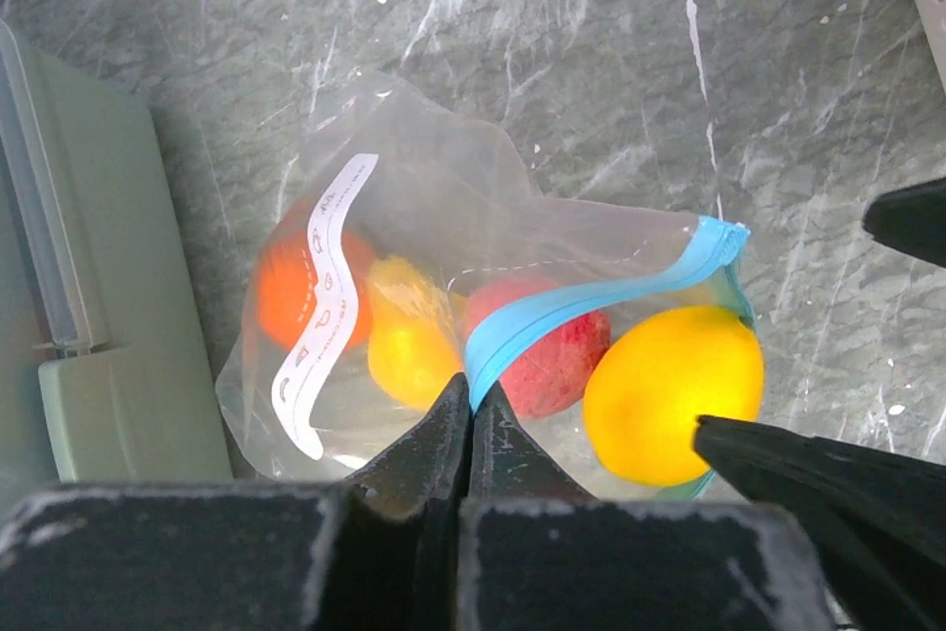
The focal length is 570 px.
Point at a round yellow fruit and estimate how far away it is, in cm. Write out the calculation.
Pixel: (679, 368)
Edge pixels: (606, 465), (739, 321)
Size in pixels = √((739 - 606)² + (465 - 321)²) = 196 px
Physical size ≈ 7.9 cm
Distance from the camera = focal length × physical size / size in pixels = 570 × 7.9 / 196 = 23.0 cm
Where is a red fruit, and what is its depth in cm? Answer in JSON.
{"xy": [544, 377], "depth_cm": 25.8}
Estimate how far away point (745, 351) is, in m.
0.216
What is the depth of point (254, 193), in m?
0.371
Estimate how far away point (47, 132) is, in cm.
27.4
